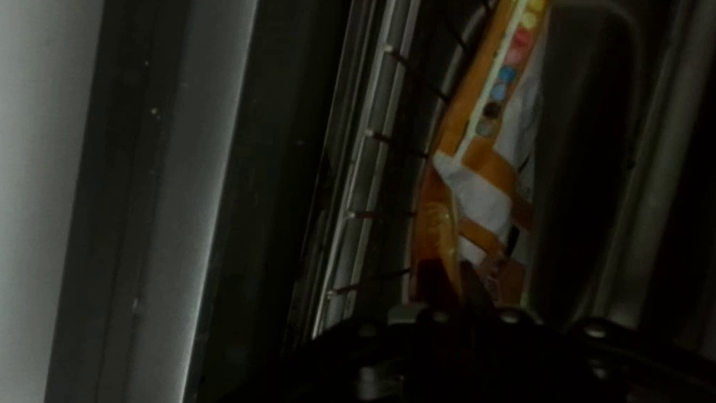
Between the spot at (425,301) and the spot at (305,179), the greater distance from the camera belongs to the spot at (305,179).
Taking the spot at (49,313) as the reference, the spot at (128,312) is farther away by 2.6 centimetres.
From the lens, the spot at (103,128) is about 13.0 centimetres away.
